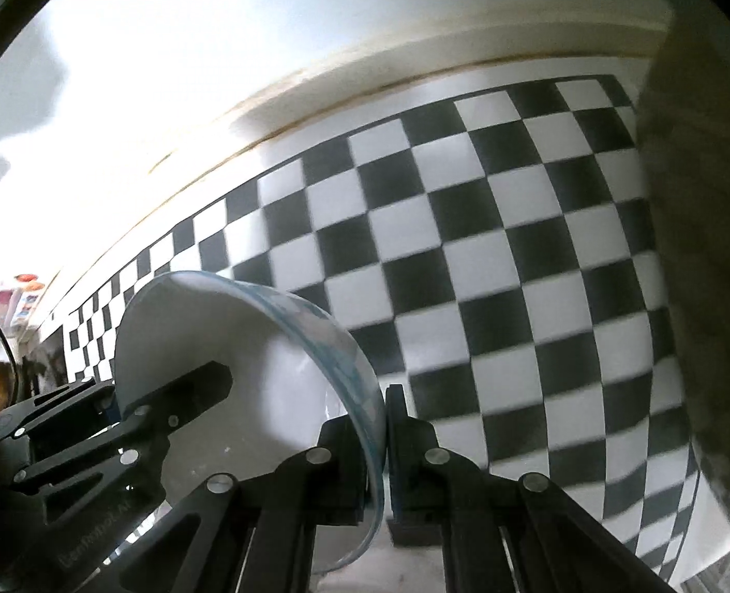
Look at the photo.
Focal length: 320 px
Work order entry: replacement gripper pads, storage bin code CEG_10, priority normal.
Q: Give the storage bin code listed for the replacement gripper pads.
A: The storage bin code is CEG_10.
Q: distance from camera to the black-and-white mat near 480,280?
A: Depth: 0.215 m.
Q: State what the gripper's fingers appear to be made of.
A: They look like they are made of black plastic or coated metal.
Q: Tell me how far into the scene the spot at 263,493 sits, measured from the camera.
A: Somewhere near 0.066 m.
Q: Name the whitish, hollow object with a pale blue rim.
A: a bowl
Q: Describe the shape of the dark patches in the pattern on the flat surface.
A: The dark patches are squares.
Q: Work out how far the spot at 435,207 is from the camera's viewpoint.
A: Estimated at 0.226 m.
